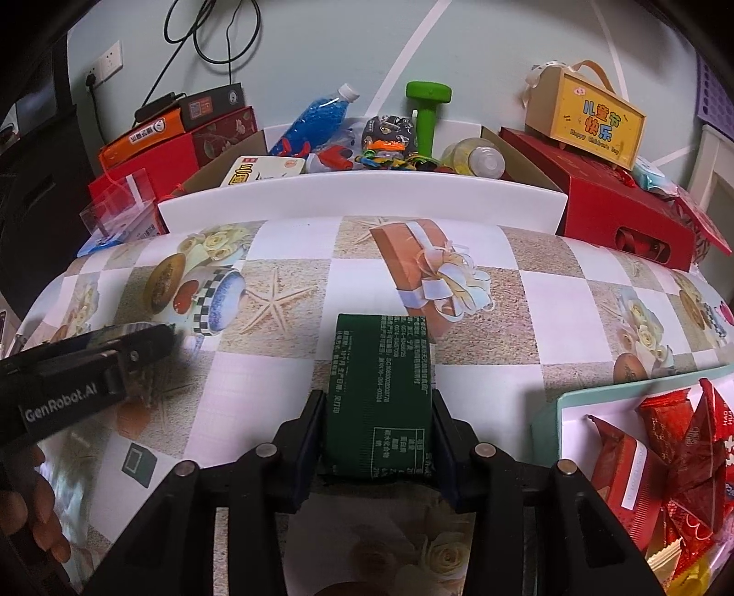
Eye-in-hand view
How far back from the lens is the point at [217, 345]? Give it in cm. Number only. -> 14.6
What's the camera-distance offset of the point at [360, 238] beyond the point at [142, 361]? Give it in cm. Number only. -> 6.8
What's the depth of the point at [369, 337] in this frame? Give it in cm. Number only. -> 12.0
